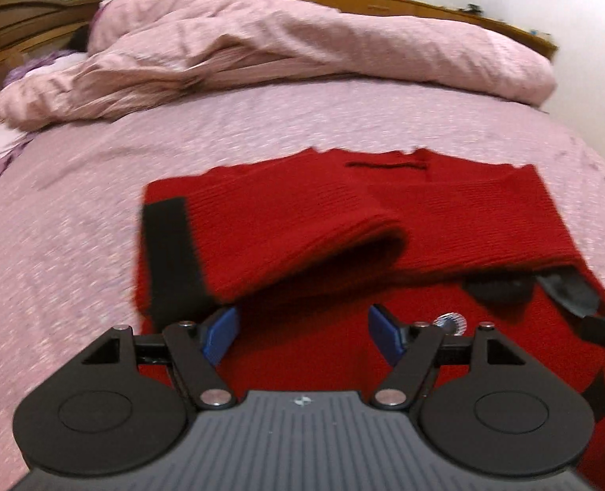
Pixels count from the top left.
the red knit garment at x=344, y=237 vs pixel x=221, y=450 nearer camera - Pixel x=221, y=450.
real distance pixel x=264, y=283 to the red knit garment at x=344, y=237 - 2.0 inches.
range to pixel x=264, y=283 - 6.1 inches.
